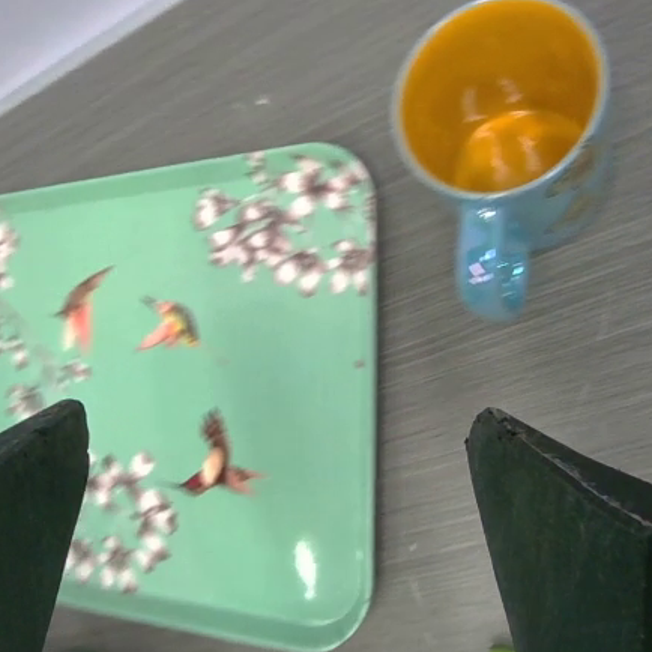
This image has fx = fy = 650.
Q1. How far should the end effector advance along its axis to be level with the blue handle? Answer in cm.
A1. Around 12.2 cm forward.

Q2. From the jaws, how far left or right is the blue handle? Answer in cm.
A2. Roughly 8.9 cm to the right for the blue handle.

